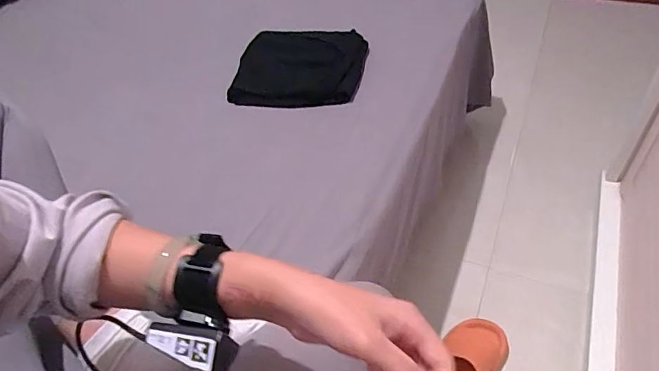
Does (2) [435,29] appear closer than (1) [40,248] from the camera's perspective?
No

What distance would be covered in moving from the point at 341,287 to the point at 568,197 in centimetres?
117.5

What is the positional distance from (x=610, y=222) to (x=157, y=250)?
989mm

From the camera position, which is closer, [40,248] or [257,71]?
[40,248]

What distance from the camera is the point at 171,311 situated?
15.13 inches

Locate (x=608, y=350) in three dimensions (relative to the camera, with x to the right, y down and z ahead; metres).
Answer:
(0.540, 0.321, 0.925)

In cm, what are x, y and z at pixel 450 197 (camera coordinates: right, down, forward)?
(31.9, 3.1, 125.7)

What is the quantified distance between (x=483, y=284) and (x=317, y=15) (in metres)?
0.965

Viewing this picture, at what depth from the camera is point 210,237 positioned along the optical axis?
0.387 metres

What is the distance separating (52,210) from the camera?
1.247 ft

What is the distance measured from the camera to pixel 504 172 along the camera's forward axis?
1.477 metres

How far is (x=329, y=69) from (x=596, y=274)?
711mm

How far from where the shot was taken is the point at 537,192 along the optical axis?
139.5 cm

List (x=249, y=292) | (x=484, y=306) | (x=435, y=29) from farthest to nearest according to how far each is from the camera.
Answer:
(x=435, y=29), (x=484, y=306), (x=249, y=292)

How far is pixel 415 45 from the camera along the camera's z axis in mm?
1430

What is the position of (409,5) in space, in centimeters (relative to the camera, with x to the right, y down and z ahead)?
(22.5, -50.9, 134.9)

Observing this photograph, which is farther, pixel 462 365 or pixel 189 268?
pixel 462 365

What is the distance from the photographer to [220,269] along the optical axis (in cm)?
36.9

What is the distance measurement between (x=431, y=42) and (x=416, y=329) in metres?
1.191

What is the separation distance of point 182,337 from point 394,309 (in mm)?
164

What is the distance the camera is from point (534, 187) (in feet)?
4.620

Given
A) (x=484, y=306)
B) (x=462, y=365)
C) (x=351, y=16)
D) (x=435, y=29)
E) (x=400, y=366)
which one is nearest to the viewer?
(x=400, y=366)

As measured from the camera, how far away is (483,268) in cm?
119.1
